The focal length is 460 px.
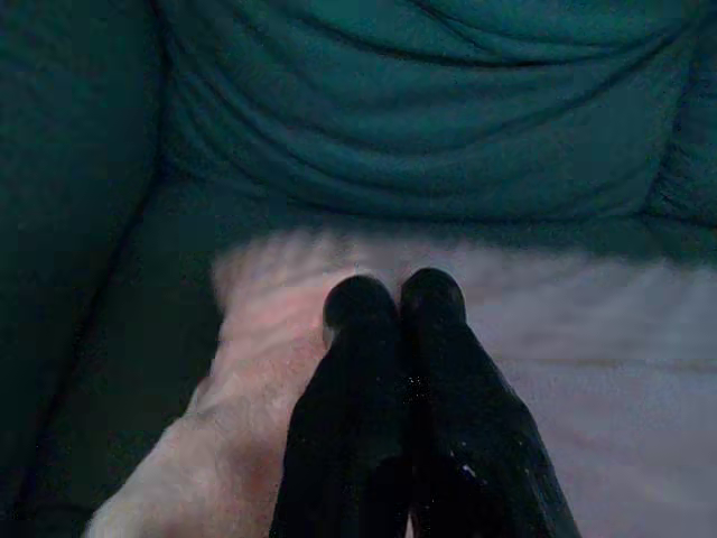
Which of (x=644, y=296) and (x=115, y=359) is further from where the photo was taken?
(x=644, y=296)

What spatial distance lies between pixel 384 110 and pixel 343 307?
0.302 metres

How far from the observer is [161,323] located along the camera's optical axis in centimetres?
31.2

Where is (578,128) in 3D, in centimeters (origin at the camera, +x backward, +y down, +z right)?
(-40.0, -12.1, 18.8)

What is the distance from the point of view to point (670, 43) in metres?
0.391

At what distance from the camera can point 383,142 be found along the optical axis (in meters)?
0.373

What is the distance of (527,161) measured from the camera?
40.2 cm

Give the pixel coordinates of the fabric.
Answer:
(387,260)

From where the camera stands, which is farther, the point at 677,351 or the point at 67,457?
the point at 677,351

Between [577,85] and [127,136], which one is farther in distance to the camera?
[577,85]

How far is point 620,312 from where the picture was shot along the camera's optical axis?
377 mm

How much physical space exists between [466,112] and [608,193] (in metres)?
0.185

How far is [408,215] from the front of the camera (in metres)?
0.412

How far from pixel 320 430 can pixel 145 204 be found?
359 millimetres

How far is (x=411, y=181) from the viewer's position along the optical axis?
15.47 inches

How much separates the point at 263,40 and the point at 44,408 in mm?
280

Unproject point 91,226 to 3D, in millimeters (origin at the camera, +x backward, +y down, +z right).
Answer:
(-282, -24, -170)

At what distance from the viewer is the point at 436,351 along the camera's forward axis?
70 mm
